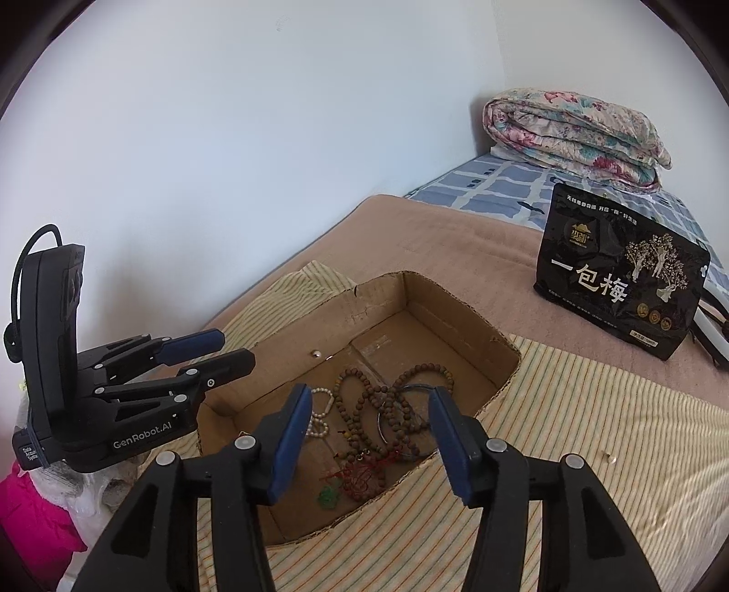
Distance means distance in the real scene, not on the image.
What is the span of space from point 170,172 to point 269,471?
0.41 metres

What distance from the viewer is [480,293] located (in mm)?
347

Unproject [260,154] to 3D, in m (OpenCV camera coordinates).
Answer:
(-0.171, -0.262, 0.375)

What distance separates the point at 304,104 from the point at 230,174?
18.7 centimetres

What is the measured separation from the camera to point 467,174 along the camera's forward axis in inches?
29.92

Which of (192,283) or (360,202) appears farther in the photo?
(360,202)

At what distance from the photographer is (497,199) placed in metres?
0.57

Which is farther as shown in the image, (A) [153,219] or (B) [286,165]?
(B) [286,165]

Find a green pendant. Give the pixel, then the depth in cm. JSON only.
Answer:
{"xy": [329, 496], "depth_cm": 19.7}

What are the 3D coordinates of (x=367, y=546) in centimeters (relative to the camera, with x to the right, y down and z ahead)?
(0.0, 18.2, 16.6)

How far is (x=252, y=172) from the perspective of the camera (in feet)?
1.25

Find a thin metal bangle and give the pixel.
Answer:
(401,426)

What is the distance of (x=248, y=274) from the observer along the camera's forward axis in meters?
0.45

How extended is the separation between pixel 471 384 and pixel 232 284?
1.295ft

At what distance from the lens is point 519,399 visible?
0.768ft

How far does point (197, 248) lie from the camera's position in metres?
0.36

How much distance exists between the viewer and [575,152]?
25.26 inches

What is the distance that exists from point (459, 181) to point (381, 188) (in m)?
0.27

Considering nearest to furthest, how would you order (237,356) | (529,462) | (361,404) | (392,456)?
(529,462) < (237,356) < (392,456) < (361,404)
